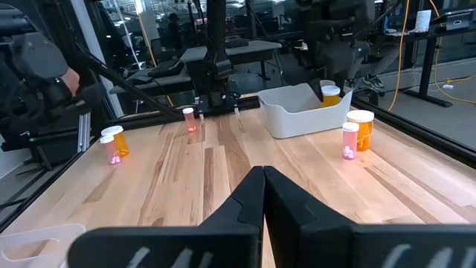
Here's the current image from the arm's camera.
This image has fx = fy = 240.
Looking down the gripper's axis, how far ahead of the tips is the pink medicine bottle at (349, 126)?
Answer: Approx. 29.2 centimeters.
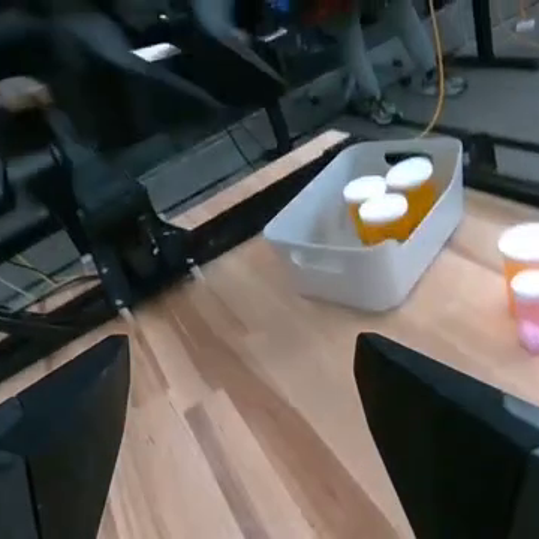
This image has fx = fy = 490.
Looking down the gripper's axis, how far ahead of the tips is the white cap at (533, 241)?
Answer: Approx. 25.2 centimeters.
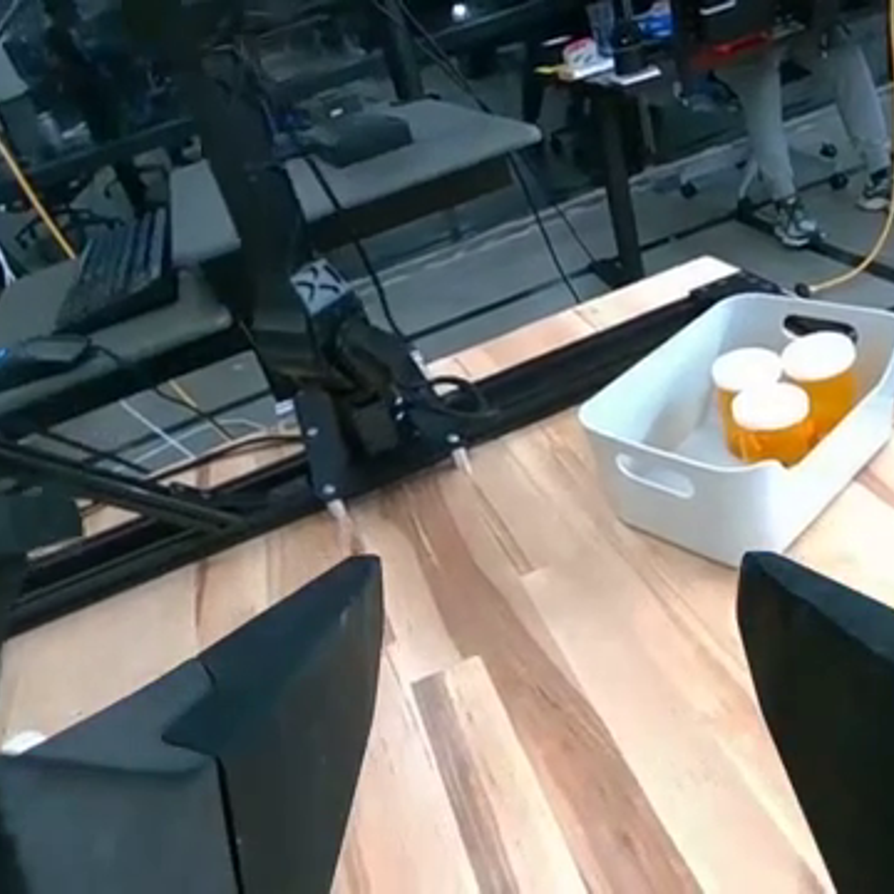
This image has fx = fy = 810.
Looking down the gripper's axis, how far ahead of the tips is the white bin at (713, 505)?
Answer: Approx. 32.3 centimeters.
